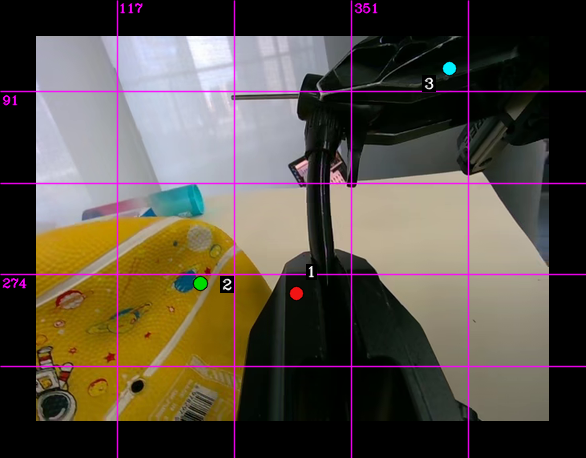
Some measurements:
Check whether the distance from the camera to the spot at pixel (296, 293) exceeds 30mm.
yep
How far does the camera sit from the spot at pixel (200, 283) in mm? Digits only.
175
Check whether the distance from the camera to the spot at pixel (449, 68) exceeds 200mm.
nope
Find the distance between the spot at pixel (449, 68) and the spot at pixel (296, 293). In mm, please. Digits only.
75
